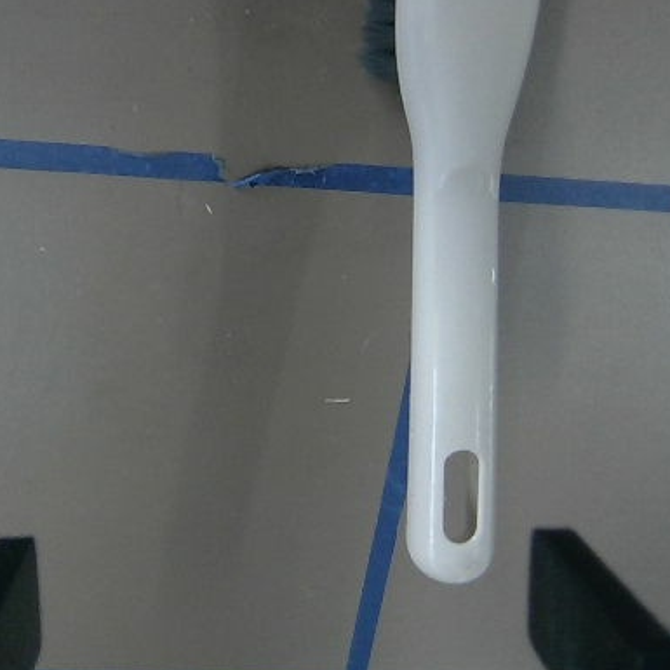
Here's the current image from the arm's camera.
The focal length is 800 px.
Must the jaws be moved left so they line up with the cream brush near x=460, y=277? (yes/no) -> no
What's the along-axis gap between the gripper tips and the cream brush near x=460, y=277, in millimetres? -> 68 mm ahead.
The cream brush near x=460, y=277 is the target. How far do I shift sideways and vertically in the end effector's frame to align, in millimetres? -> Move the gripper 54 mm to the right and 47 mm up.
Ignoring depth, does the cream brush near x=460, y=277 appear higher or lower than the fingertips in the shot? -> The cream brush near x=460, y=277 is higher in the shot.
